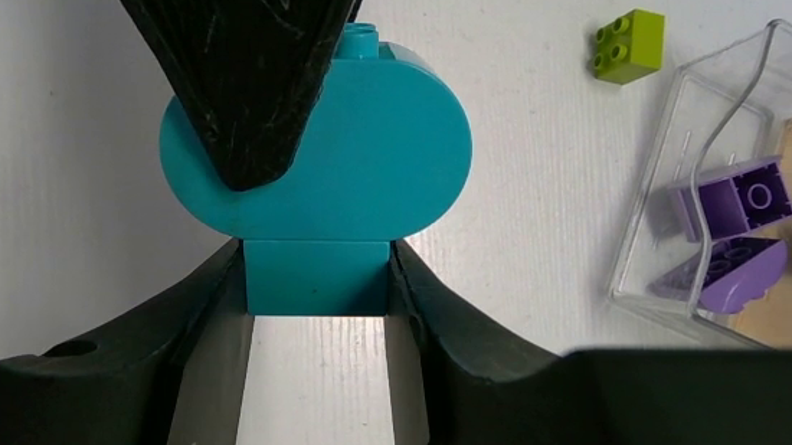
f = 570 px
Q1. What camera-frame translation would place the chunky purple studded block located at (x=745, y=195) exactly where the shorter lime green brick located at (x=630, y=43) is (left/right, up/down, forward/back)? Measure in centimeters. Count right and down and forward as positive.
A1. (-5.5, -8.2, 1.1)

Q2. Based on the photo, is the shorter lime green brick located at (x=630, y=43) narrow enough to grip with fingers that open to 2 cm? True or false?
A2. false

